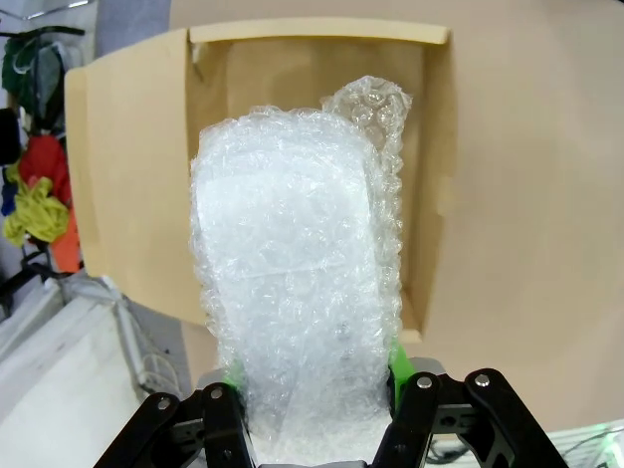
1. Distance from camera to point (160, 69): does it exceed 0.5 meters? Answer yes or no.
no
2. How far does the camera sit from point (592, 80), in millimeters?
around 264 millimeters
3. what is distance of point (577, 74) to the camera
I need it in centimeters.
around 26.6 centimeters
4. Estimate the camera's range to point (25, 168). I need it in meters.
around 1.101 meters
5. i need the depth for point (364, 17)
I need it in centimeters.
around 28.0 centimeters
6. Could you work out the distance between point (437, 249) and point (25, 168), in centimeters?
around 151.6 centimeters
